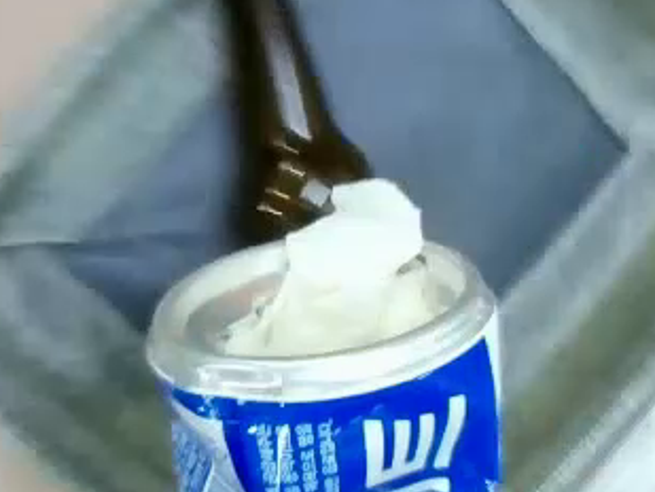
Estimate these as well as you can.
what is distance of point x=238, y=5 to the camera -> About 27.0 cm
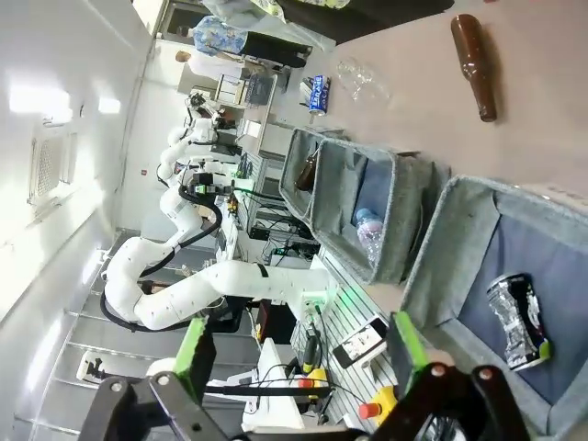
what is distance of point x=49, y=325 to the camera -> About 273.1 cm
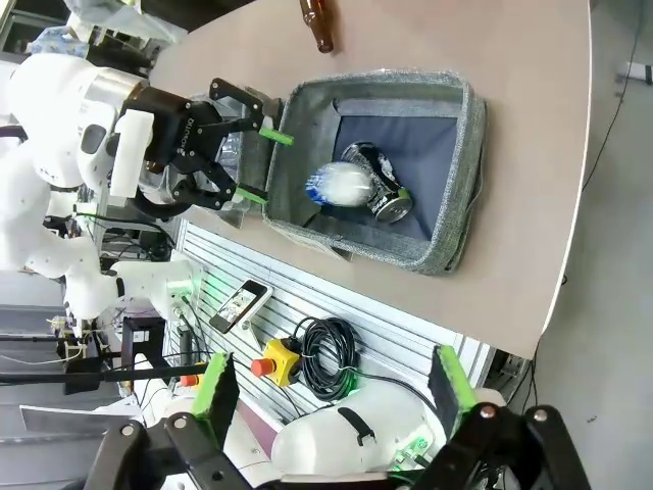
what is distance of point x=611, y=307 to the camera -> About 92.1 cm
